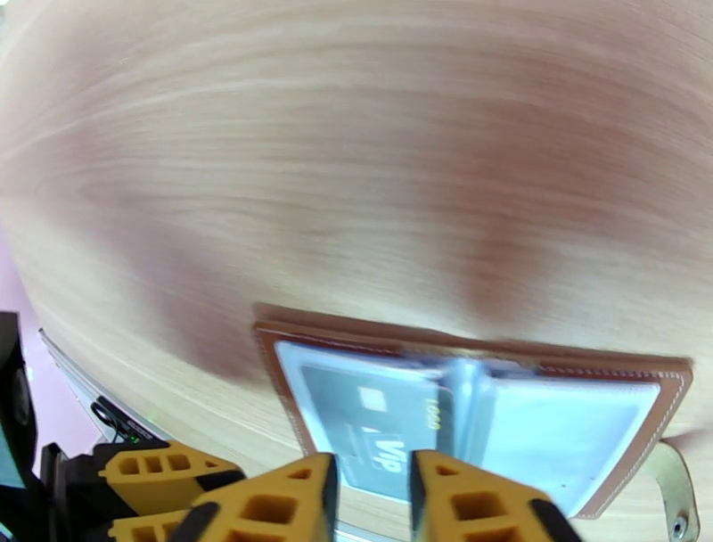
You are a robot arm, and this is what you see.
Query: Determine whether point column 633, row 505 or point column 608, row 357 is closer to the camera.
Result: point column 608, row 357
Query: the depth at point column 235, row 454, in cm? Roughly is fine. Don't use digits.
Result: twenty-four centimetres
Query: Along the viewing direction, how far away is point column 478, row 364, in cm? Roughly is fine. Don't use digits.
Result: eleven centimetres
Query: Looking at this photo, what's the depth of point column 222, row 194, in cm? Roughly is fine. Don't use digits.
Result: eleven centimetres
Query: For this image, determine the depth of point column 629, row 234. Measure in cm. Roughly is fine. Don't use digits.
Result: seven centimetres
